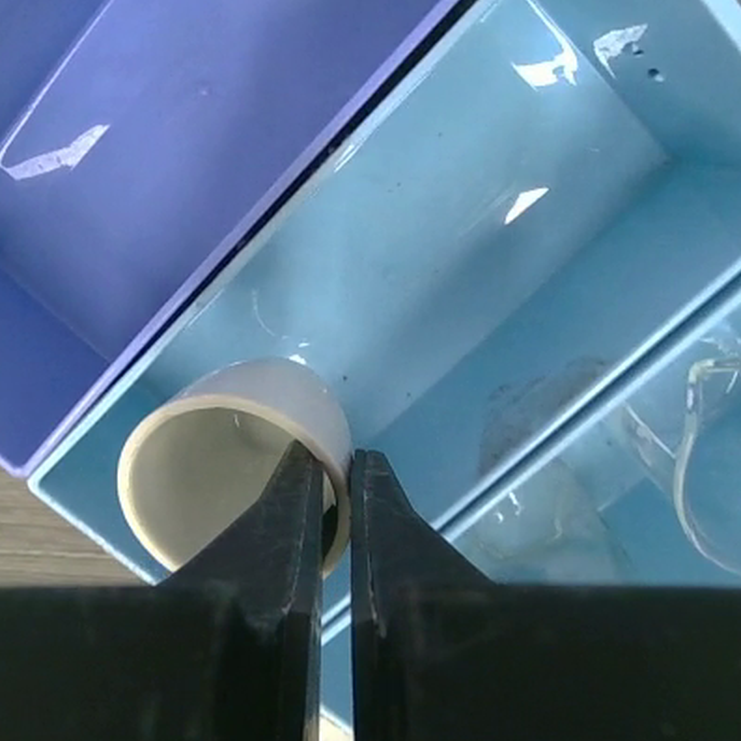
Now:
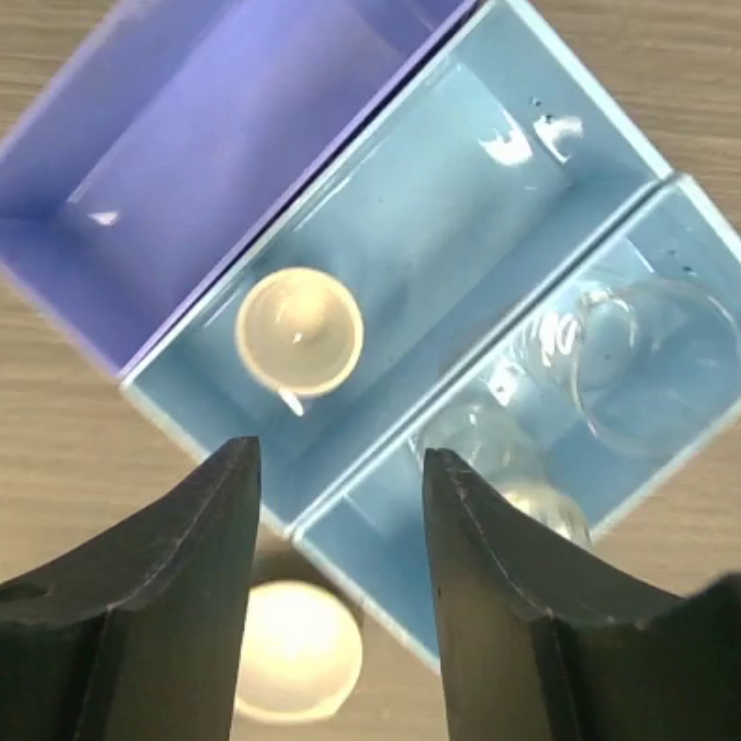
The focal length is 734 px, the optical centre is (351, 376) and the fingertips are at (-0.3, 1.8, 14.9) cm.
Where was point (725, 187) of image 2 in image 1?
out of view
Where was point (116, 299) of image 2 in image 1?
[29, 349]
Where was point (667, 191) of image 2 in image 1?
out of view
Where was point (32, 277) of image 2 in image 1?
out of view
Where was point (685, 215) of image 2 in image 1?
out of view
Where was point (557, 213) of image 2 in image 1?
[648, 204]
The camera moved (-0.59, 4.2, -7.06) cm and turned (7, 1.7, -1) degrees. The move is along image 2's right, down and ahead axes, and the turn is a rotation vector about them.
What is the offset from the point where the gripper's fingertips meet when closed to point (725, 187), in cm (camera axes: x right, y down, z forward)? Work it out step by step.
In image 1: out of view, so can't triangulate
Depth ≈ 28.9 cm
Right of the camera ≈ 14.9 cm
Down from the camera ≈ -7.5 cm
From the fingertips = (right, down, depth) − fingertips = (14.9, -7.5, 28.9) − (-0.3, 1.8, 14.9) = (15.2, -9.3, 14.0) cm
Would the fingertips close on that exact spot? no
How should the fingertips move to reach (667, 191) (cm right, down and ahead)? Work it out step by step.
In image 1: out of view, so can't triangulate
Depth ≈ 21.8 cm
Right of the camera = (x − centre x) × depth / focal length = (667 − 351) × 21.8 / 734 = 9.4 cm
Down from the camera = (y − centre y) × depth / focal length = (191 − 376) × 21.8 / 734 = -5.5 cm
From the fingertips = (right, down, depth) − fingertips = (9.4, -5.5, 21.8) − (-0.3, 1.8, 14.9) = (9.7, -7.3, 6.9) cm
Would the fingertips close on that exact spot? no
